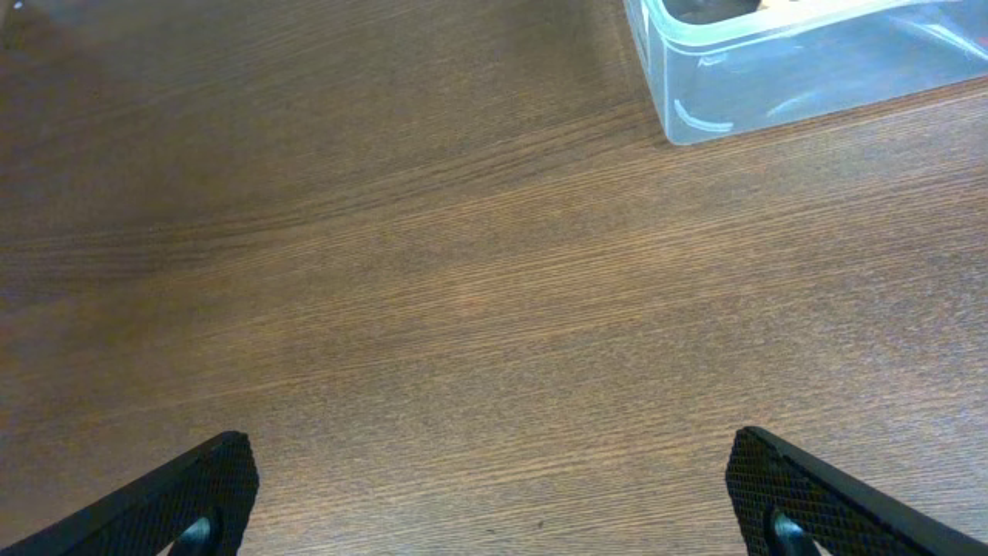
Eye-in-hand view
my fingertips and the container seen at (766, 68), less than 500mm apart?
yes
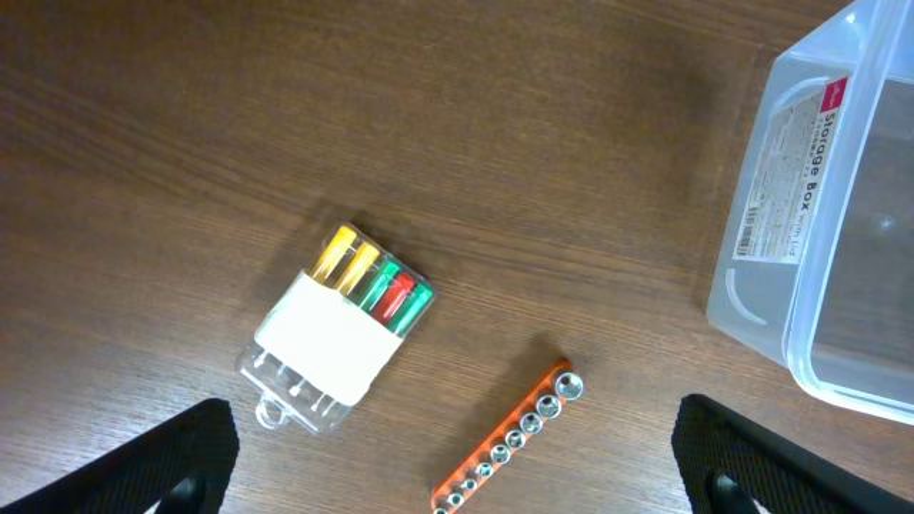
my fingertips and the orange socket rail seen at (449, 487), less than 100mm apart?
no
